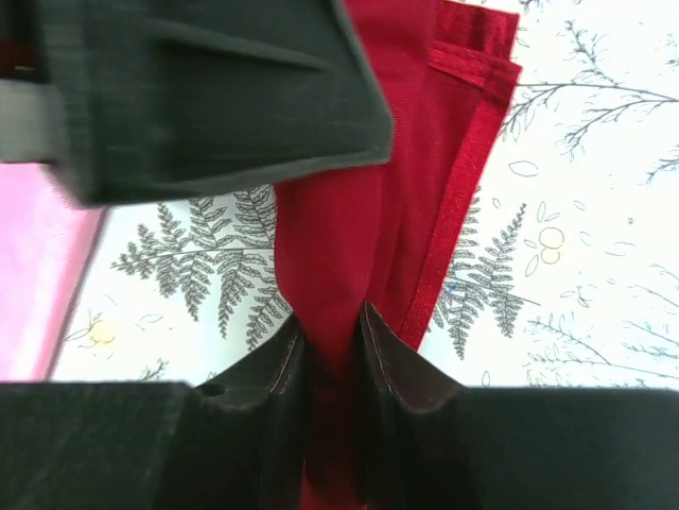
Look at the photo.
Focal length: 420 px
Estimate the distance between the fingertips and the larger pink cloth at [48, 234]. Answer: 4.5 in.
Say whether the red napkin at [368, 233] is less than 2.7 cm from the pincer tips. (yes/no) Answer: no
